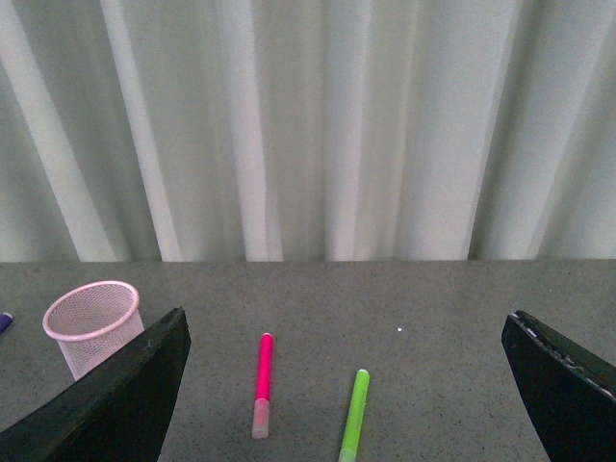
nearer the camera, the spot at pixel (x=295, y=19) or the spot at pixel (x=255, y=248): spot at pixel (x=295, y=19)
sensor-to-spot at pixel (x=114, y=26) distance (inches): 18
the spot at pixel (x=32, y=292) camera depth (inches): 23
